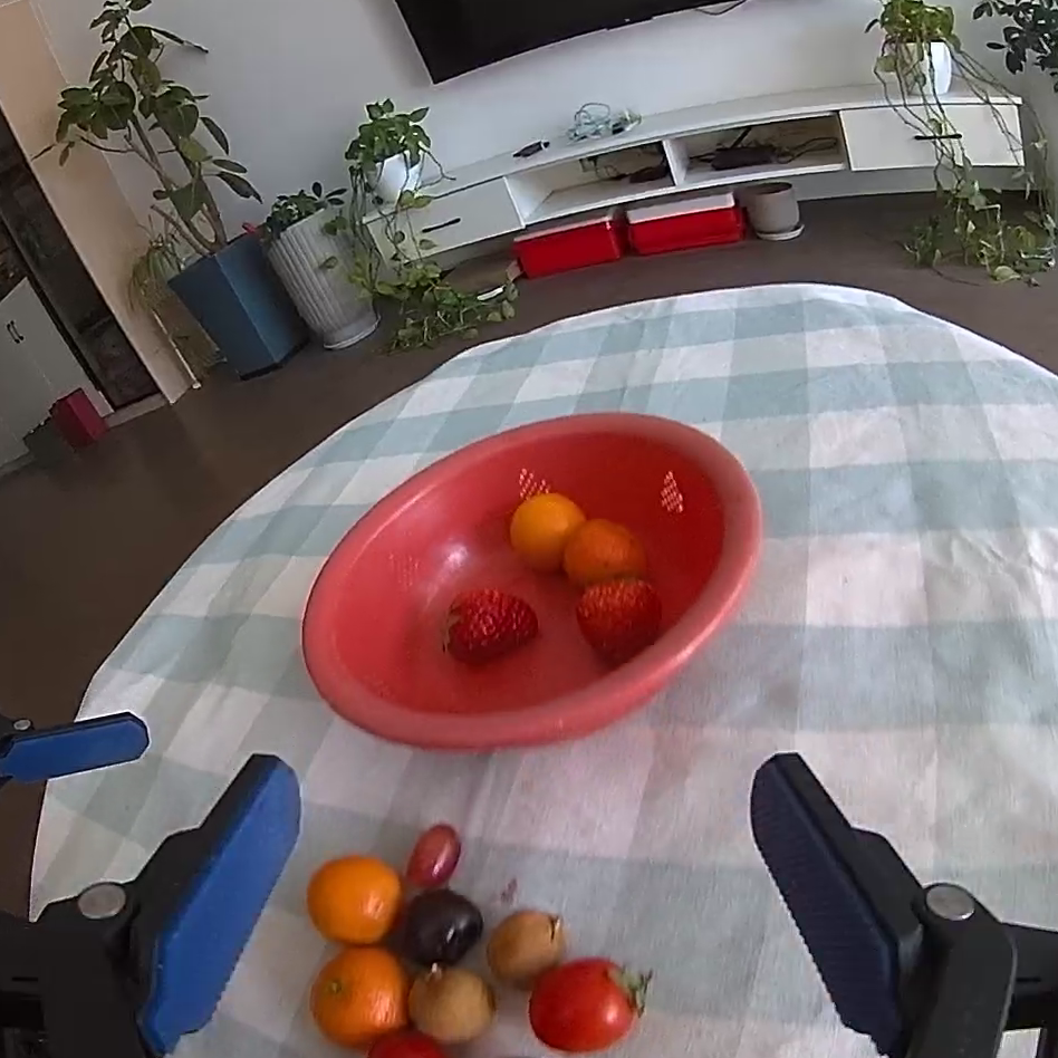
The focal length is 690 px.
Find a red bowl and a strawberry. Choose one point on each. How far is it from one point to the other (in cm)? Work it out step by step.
Red bowl: at (430, 544), depth ~ 34.9 cm
Strawberry: at (486, 624), depth ~ 29.7 cm
Difference in the image plane ~ 4.9 cm
Depth difference = 34.9 - 29.7 = 5.2 cm
Straight-line distance = sqrt(difference in the image plane**2 + depth difference**2) = sqrt(4.9**2 + 5.2**2) = 7.1 cm
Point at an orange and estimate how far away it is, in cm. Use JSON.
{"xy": [355, 997], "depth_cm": 18.9}
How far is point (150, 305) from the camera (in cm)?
261.8
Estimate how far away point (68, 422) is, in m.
3.012
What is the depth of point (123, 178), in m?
2.343
